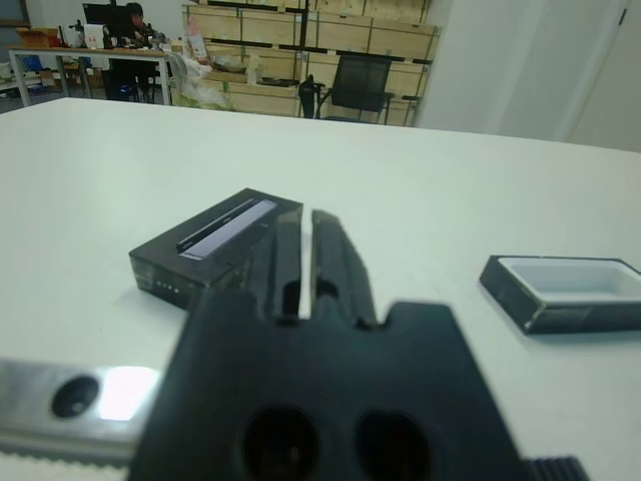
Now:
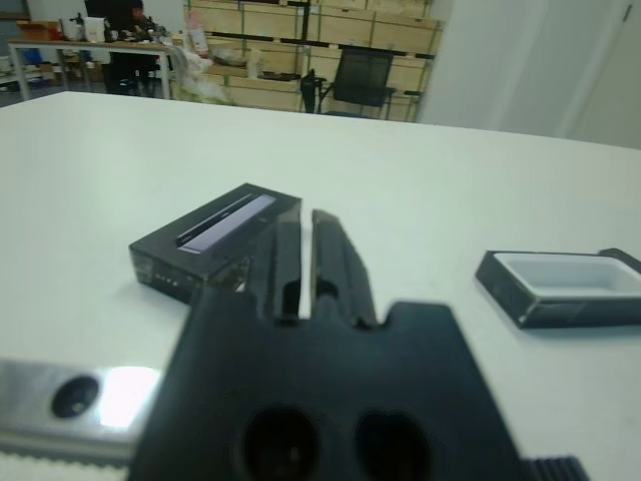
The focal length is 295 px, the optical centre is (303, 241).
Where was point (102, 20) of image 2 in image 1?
[101, 27]
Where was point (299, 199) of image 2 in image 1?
[300, 204]
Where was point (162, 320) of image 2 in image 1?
[163, 325]
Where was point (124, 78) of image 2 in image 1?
[124, 84]
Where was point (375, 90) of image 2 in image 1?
[373, 95]
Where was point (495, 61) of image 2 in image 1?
[492, 66]
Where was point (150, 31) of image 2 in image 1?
[150, 38]
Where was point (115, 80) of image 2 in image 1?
[115, 86]
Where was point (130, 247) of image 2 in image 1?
[130, 253]
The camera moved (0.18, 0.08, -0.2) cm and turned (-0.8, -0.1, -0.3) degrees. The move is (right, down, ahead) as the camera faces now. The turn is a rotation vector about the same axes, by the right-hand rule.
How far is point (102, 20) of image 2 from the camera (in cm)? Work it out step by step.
Match in image 1: (101, 27)
Lens distortion: small
Corrected for the turn = (101, 27) rotated by (0.8, 0.1, 0.3) degrees = (101, 20)
Shift in x = 101 - 102 = -1 px, too small to triangulate
Depth ≈ 292.3 cm
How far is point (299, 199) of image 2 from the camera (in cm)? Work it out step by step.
Match in image 1: (300, 204)
Lens distortion: small
Corrected for the turn = (300, 204) rotated by (0.8, 0.1, 0.3) degrees = (301, 200)
Shift in x = 301 - 299 = 2 px, too small to triangulate
Depth ≈ 23.8 cm
